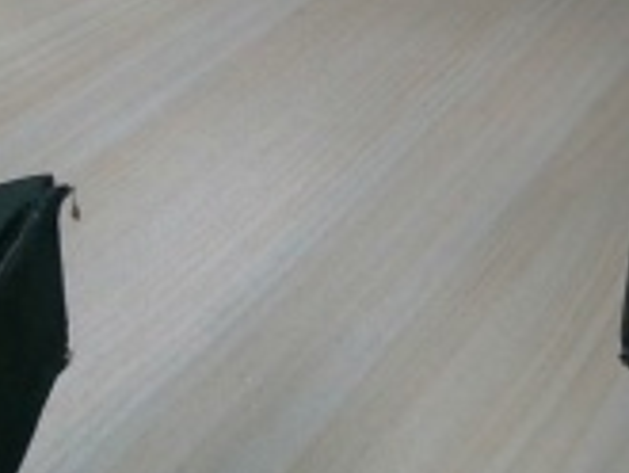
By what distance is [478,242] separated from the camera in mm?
201

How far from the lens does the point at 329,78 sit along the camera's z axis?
0.721ft

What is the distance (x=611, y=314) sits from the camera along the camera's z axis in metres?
0.198

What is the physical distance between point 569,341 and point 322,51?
98 mm

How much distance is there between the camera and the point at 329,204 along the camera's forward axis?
19.8cm

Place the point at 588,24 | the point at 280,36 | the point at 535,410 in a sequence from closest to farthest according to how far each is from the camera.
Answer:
the point at 535,410
the point at 280,36
the point at 588,24

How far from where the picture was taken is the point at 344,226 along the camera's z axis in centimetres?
19.5

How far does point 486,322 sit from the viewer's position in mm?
190

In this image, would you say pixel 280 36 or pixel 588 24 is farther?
pixel 588 24

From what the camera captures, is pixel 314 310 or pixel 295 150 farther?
pixel 295 150

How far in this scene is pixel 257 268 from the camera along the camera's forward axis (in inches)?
7.25

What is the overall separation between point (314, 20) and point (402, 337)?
9.7 cm

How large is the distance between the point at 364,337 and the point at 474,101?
0.268 feet

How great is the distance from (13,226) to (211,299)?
0.098m

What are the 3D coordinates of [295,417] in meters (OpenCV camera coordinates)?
(-0.004, 0.036, 0.168)

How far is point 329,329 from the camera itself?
0.180 metres

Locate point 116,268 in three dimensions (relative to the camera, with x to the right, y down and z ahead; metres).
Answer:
(-0.042, 0.007, 0.177)

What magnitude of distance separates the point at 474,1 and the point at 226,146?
10.0 cm

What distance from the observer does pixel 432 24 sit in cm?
24.1

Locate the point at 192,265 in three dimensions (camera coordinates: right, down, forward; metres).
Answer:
(-0.027, 0.006, 0.181)

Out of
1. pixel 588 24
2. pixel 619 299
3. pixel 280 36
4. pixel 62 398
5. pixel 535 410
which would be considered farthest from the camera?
pixel 588 24
